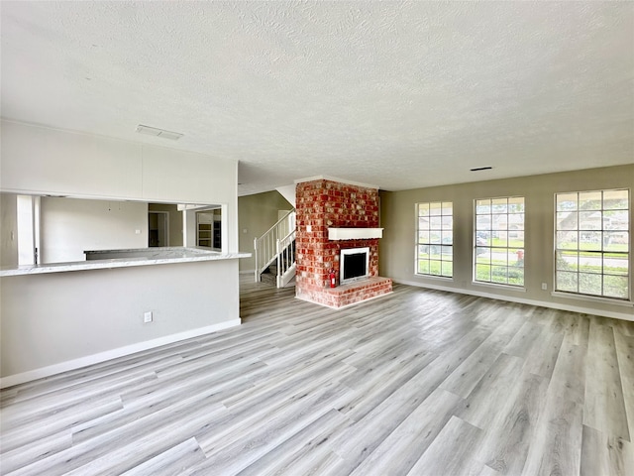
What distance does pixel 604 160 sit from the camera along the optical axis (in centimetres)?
395

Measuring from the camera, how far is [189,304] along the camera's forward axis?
3520 millimetres

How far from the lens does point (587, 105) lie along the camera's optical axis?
2188 mm

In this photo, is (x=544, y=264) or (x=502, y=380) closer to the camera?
(x=502, y=380)

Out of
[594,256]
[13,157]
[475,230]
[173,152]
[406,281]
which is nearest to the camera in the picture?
[13,157]

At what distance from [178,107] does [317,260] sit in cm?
352

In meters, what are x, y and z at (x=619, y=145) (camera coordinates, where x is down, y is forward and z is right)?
(-1.15, 3.25, 3.75)

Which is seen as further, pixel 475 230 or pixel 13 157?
pixel 475 230

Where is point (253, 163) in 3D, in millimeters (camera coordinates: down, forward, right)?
(-1154, 4047, -986)

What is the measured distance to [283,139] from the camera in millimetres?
3008

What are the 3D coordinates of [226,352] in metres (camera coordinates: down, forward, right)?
(1.35, 3.10, -1.07)

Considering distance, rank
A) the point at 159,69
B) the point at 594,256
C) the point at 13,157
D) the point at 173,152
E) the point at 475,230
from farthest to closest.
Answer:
1. the point at 475,230
2. the point at 594,256
3. the point at 173,152
4. the point at 13,157
5. the point at 159,69

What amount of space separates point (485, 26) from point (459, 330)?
3632 millimetres

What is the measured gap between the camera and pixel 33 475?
1554 mm

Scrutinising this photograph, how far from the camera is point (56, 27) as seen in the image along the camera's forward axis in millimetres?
1332

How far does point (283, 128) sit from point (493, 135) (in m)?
2.29

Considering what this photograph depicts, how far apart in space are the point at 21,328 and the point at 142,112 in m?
2.37

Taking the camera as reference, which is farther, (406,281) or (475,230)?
(406,281)

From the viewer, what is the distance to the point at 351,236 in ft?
17.7

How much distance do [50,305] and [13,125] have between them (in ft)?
5.75

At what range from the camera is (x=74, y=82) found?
1.83 m

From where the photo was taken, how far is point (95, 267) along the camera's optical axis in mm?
2695

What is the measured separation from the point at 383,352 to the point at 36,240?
6.58 metres
